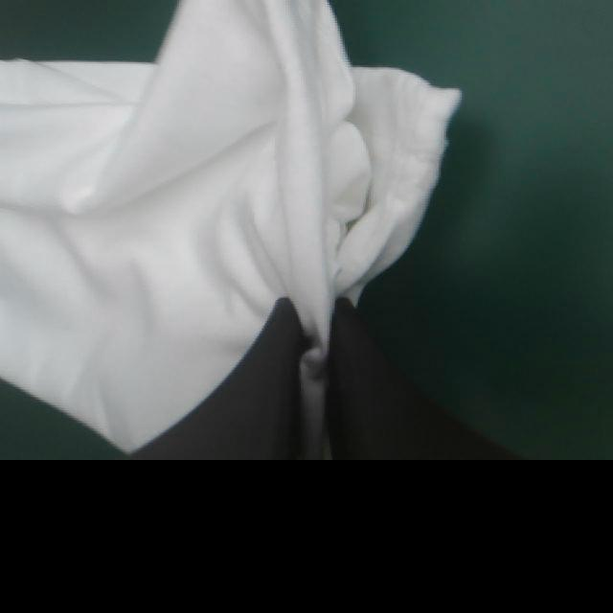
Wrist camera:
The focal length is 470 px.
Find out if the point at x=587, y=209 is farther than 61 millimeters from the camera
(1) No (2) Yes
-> 2
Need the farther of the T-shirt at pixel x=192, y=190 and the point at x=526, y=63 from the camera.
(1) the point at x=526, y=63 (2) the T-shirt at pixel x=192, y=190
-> 2
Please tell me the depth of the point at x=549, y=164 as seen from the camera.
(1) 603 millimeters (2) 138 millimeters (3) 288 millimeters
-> 2
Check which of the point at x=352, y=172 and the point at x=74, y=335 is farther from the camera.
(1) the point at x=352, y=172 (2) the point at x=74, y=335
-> 2
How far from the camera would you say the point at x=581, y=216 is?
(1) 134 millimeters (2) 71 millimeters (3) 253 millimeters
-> 1
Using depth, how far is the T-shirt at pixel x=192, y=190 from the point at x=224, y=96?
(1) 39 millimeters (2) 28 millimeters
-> 1
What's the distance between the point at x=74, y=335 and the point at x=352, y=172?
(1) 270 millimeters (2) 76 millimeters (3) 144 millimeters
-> 3
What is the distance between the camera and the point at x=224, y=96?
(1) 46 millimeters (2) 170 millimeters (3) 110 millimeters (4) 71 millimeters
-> 2
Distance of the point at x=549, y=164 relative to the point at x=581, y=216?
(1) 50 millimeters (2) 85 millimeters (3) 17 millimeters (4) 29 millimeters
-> 3
